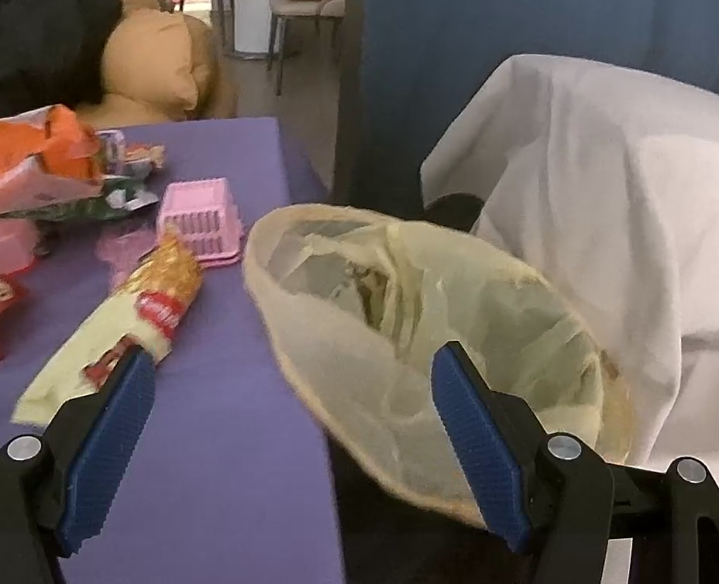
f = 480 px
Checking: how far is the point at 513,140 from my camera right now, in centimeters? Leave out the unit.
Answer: 46.9
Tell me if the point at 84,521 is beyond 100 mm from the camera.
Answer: No
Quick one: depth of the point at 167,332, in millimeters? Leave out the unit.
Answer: 253
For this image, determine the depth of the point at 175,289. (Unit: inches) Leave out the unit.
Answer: 10.4
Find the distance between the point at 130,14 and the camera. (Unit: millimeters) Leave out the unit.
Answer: 709
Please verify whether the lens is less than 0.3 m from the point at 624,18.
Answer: No
